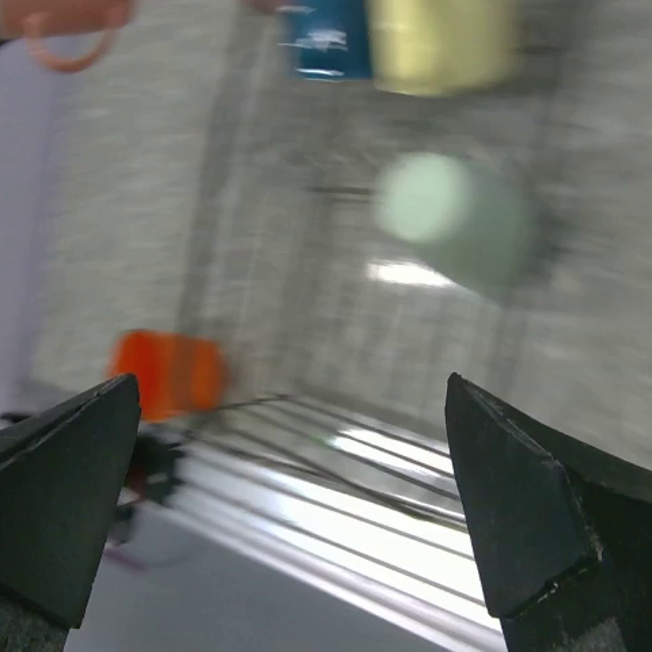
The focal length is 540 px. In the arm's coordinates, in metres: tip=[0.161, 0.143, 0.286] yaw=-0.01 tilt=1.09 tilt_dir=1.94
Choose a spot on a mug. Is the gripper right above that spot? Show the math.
Mug: pixel (97, 19)
Spot straight below the gripper: (538, 379)
Error right in the image: about -0.243 m
Error up in the image: about 0.261 m
Image right, in the arm's axes = (cos(yaw), sin(yaw)) = (cos(-0.01), sin(-0.01)) = (1.000, -0.010)
Image up, in the arm's axes = (-sin(yaw), cos(yaw)) = (0.010, 1.000)
Move = error right * image right + error up * image up = -0.243 * (1.000, -0.010) + 0.261 * (0.010, 1.000) = (-0.240, 0.263) m
Goal = tip + move = (0.161, 0.143) + (-0.240, 0.263) = (-0.079, 0.406) m
Distance to move = sqrt((-0.240)^2 + 0.263^2) = 0.356 m
Lined up (within 0.02 m)? 0.356 >= 0.02, so no
